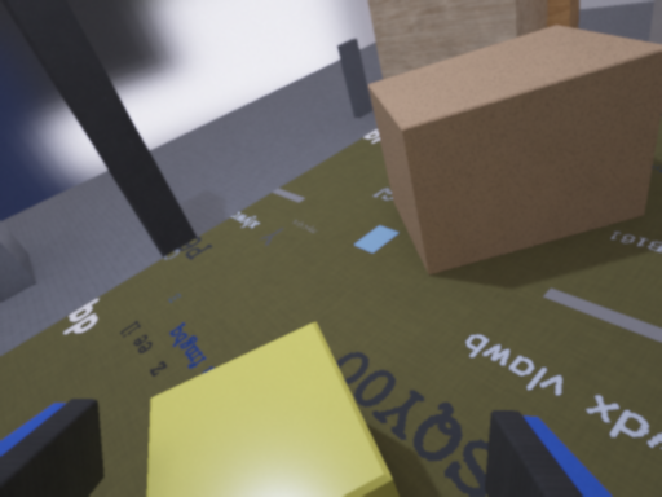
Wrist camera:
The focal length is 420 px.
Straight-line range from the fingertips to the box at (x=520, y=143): 16.4 centimeters.
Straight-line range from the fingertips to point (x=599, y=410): 11.7 centimeters.
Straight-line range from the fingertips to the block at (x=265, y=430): 2.1 centimeters.
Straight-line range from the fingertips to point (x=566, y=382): 11.9 centimeters.
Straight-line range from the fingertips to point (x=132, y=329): 20.8 centimeters.
